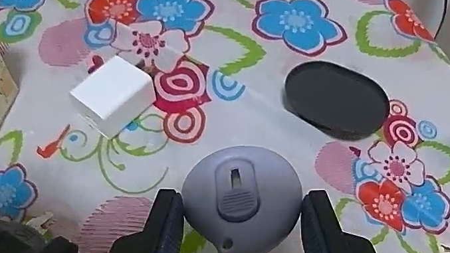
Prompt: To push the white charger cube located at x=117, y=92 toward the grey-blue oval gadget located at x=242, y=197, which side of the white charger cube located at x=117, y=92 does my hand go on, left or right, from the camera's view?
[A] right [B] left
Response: B

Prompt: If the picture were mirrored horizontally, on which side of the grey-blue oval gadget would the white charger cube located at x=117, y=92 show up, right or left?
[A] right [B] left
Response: A

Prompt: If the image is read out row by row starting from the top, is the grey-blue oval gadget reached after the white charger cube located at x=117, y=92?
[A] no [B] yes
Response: B

